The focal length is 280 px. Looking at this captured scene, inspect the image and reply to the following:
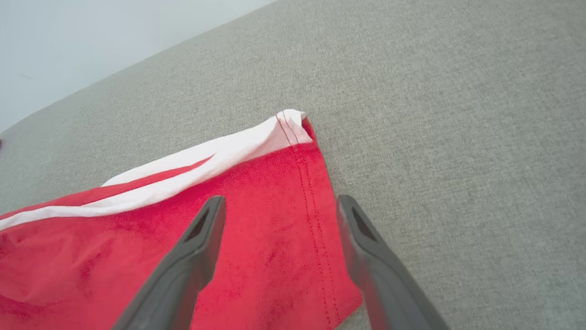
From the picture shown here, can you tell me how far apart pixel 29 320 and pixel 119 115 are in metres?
0.210

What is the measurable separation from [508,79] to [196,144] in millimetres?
227

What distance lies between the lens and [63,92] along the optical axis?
2.089ft

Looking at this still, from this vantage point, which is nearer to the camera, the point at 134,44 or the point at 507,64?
the point at 507,64

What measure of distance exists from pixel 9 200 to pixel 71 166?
0.332 ft

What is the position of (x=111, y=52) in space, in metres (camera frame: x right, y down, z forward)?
(-0.376, -0.234, 0.569)

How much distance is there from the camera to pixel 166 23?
1.740 feet

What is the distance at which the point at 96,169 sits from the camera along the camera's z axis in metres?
0.264

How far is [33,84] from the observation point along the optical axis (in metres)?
0.615

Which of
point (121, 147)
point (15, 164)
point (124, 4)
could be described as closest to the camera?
point (121, 147)

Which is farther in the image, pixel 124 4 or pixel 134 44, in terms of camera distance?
pixel 134 44

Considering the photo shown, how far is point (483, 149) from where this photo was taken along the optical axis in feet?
0.521

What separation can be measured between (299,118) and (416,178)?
0.077 meters

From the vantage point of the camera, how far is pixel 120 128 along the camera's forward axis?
0.290 meters

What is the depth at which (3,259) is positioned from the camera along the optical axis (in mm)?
198

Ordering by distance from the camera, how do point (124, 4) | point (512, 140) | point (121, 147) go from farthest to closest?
1. point (124, 4)
2. point (121, 147)
3. point (512, 140)

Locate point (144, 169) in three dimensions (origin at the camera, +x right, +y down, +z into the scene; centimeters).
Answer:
(-11.8, 0.4, 22.0)

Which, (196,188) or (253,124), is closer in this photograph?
(196,188)

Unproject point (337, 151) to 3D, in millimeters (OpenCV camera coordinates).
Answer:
(29, -9, 186)

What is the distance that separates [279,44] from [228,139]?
13.0cm

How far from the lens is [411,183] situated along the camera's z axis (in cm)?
16.2

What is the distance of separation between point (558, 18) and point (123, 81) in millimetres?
454

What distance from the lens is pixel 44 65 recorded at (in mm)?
581
